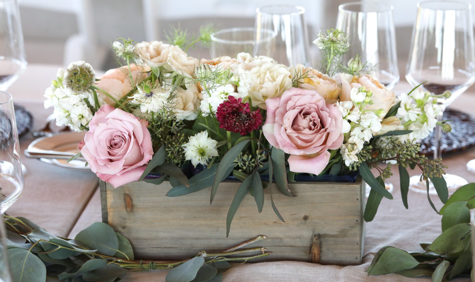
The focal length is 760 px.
nearer to lens (the blurred glassware at (239,41) / the wooden box planter at (204,223)): wooden box planter
the floral arrangement at (244,120) longest dimension (millimetres): 414
the wooden box planter at (204,223) length (millimetres): 280
